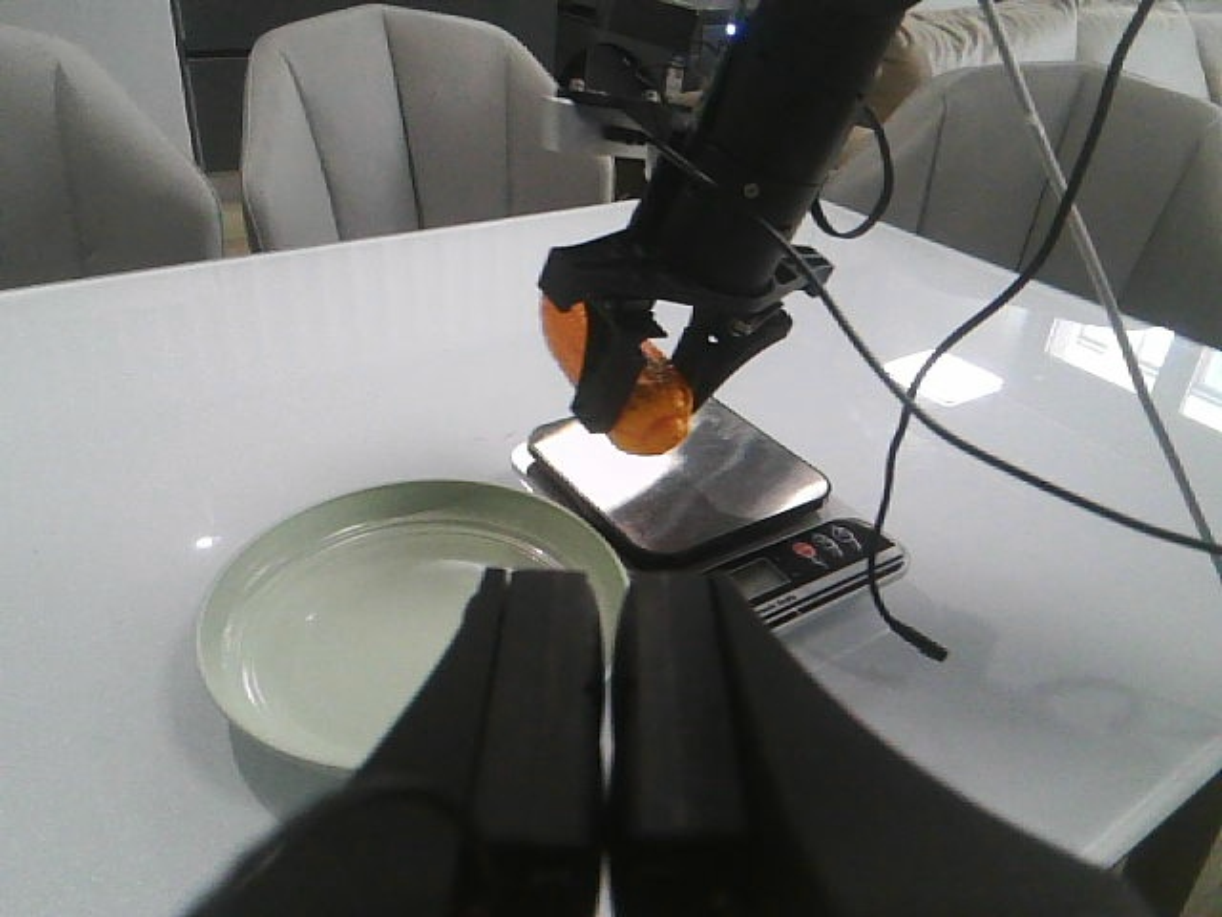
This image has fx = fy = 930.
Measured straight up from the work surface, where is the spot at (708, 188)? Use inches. 8.9
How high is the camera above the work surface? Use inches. 12.8
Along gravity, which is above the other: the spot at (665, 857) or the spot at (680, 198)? spot at (665, 857)
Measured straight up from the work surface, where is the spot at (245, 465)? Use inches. 0.0
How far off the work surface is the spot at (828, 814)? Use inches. 10.6
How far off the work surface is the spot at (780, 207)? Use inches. 8.6
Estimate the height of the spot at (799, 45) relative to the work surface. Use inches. 11.0
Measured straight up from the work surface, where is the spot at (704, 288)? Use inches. 7.3
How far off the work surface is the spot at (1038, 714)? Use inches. 0.0
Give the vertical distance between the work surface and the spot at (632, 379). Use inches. 5.5
